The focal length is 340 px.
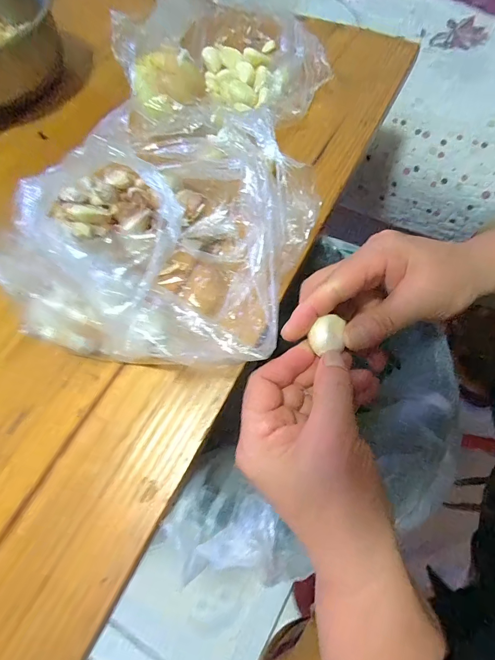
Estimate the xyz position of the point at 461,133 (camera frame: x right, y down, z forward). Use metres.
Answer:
(0.309, -0.281, 0.448)

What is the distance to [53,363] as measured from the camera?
265mm

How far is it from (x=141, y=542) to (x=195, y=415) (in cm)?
7.8

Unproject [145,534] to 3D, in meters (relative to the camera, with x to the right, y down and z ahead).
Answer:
(-0.058, 0.123, 0.219)

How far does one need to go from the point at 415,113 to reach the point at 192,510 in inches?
22.86

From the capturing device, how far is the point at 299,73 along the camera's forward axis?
33.5 cm

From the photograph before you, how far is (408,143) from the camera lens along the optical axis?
0.47 m

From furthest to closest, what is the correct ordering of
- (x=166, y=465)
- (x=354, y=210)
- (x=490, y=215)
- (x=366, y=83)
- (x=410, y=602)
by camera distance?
(x=354, y=210)
(x=490, y=215)
(x=366, y=83)
(x=166, y=465)
(x=410, y=602)

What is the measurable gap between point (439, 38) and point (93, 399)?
0.72m

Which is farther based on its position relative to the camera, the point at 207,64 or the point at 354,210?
the point at 354,210

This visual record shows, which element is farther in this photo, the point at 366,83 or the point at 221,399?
the point at 366,83

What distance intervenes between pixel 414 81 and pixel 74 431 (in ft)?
2.06

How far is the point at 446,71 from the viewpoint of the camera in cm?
50.2

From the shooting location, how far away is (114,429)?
245 mm

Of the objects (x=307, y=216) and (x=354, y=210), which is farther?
(x=354, y=210)

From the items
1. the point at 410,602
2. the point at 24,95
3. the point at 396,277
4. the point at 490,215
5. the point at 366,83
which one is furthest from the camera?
the point at 490,215

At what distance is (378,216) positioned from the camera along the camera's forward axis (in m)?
0.56

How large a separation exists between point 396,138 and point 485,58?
220 mm

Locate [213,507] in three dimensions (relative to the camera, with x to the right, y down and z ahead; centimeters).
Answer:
(-2.0, 11.9, 23.5)

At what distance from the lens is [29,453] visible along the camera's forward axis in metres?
0.24

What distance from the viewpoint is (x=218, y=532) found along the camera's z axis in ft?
0.73

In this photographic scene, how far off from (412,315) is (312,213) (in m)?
0.10

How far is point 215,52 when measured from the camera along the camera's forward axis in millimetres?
350
